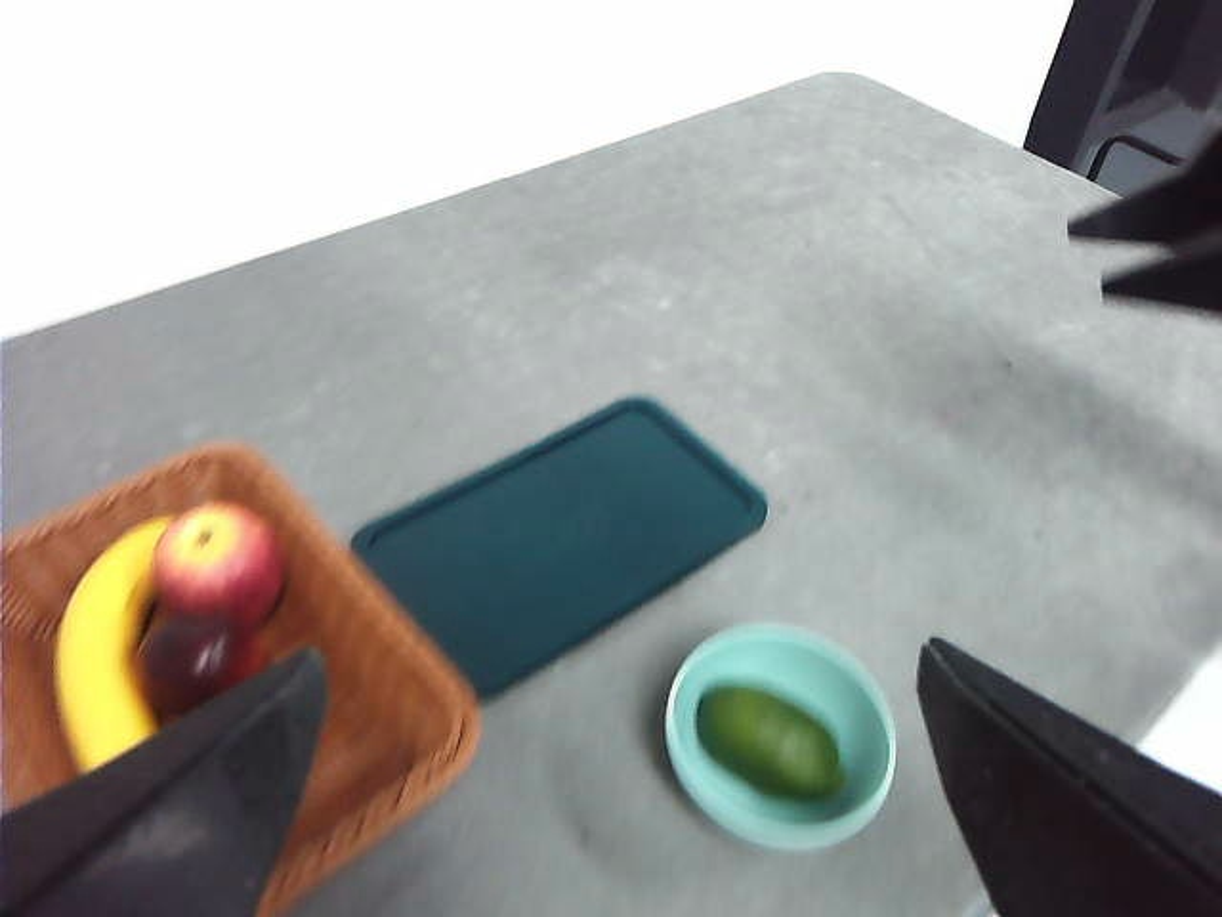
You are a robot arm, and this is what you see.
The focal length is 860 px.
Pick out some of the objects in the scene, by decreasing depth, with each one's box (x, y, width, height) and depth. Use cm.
- dark green tray: [353, 399, 413, 298]; 58.7 cm
- light green bowl: [664, 625, 231, 225]; 50.0 cm
- red apple: [155, 502, 129, 127]; 49.1 cm
- brown basket: [0, 445, 479, 470]; 48.6 cm
- green cucumber: [697, 686, 149, 114]; 46.3 cm
- red apple: [137, 615, 130, 101]; 45.4 cm
- yellow banana: [55, 516, 117, 256]; 45.1 cm

